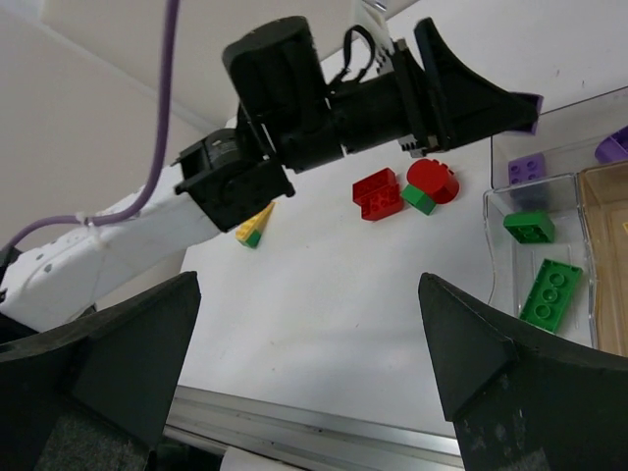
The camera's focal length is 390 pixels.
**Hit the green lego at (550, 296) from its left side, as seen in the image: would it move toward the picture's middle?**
No

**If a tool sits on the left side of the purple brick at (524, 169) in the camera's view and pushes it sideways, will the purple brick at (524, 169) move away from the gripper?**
Yes

